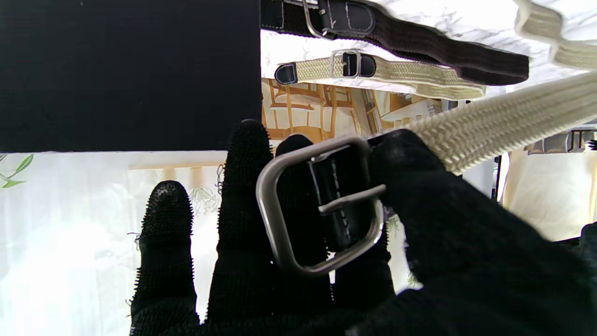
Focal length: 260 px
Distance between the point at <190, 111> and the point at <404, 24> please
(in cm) 26.5
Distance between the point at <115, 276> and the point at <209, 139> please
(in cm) 52.0
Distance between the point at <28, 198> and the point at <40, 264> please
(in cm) 12.3
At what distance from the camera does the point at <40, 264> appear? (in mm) 452
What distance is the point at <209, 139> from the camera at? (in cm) 15.6
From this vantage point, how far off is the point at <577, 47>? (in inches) 14.0
